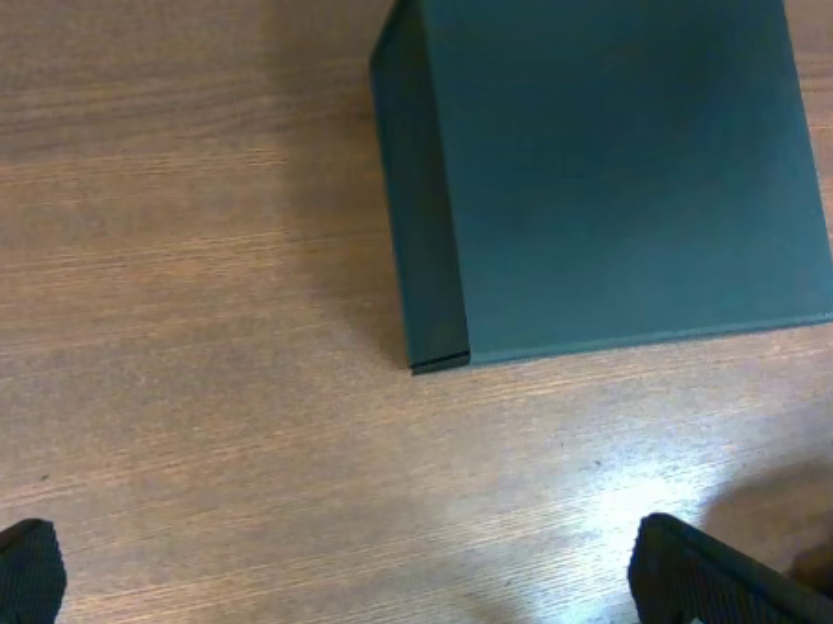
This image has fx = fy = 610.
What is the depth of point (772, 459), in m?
0.383
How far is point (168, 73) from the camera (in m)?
0.321
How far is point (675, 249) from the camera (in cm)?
28.0
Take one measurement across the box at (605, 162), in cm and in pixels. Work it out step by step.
Real size: about 21.7 cm
Endpoints: (387, 189), (808, 137)
Size in pixels = sqrt((808 - 387)^2 + (189 - 137)^2) = 424 px
